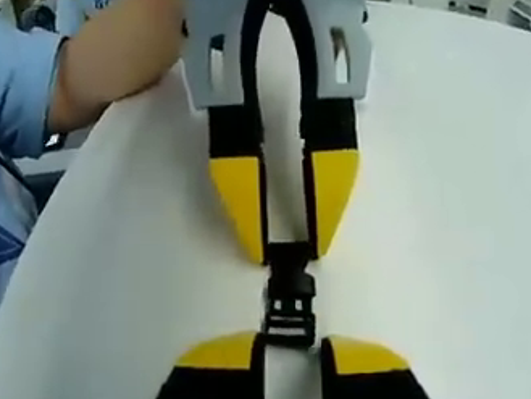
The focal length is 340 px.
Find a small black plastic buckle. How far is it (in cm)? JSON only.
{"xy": [289, 322], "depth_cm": 13.1}
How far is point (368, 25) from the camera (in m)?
0.436
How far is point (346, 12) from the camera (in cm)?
12.7
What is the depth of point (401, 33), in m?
0.420
